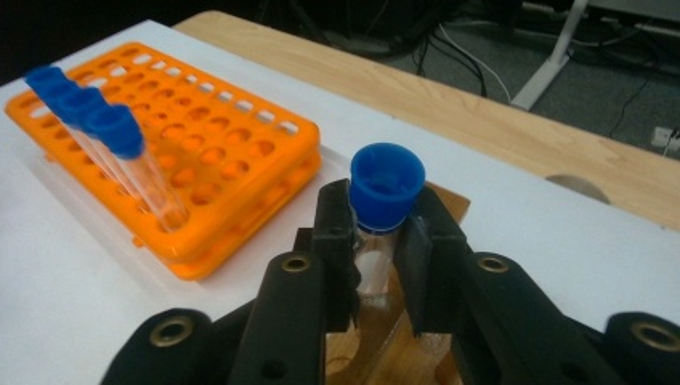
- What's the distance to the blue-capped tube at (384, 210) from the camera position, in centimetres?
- 7.7 centimetres
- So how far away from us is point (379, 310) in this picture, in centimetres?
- 9.4 centimetres
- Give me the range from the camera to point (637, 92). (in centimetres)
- 129.0 centimetres
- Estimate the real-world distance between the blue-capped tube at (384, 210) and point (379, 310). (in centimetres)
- 3.3 centimetres
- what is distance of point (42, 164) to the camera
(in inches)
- 11.9 inches
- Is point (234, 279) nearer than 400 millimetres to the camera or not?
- yep
